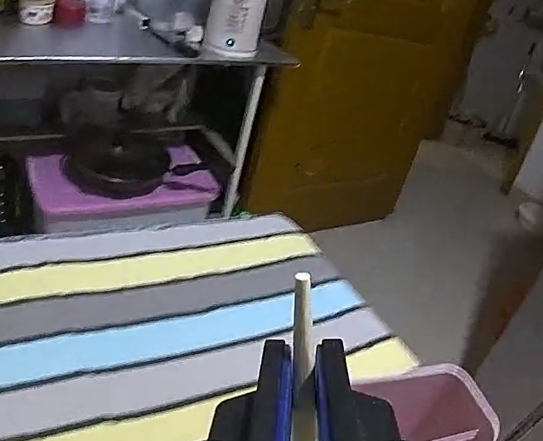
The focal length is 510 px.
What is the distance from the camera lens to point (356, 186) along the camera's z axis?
6.679ft

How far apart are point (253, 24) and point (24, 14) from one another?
0.63 metres

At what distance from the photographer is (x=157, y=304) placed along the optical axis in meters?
0.52

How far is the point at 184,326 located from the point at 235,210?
4.170ft

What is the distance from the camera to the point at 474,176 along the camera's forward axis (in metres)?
3.06

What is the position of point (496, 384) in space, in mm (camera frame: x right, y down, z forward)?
(605, 447, 1239)

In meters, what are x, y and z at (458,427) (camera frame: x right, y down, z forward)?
(0.128, 0.145, 0.318)

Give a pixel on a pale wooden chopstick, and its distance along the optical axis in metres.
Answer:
(303, 356), 0.119 metres

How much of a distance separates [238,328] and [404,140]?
1699 millimetres

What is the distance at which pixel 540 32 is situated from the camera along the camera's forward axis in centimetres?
344.8

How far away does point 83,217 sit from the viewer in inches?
50.29

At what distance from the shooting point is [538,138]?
275.5 cm

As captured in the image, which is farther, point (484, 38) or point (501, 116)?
point (501, 116)

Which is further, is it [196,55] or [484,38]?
[484,38]

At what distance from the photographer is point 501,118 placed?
146.79 inches

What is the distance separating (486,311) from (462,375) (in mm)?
1713

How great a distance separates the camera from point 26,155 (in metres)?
1.45
